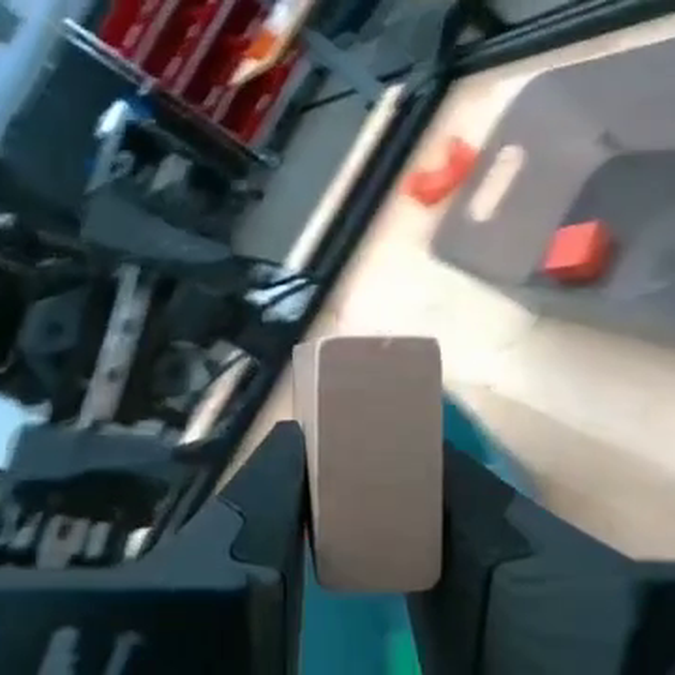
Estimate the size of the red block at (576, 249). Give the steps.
Real size: about 3.7 cm
Opposite edges: (572, 226), (582, 283)
Apparent size = sqrt((582 - 572)^2 + (283 - 226)^2) = 58 px
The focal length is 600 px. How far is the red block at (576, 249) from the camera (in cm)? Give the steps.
Distance = focal length * real size / apparent size = 600 * 3.7 / 58 = 38.3 cm
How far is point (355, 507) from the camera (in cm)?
7.3
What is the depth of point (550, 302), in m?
0.34
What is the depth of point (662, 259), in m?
0.34
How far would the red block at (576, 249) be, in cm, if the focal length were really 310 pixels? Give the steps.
Distance = focal length * real size / apparent size = 310 * 3.7 / 58 = 19.8 cm
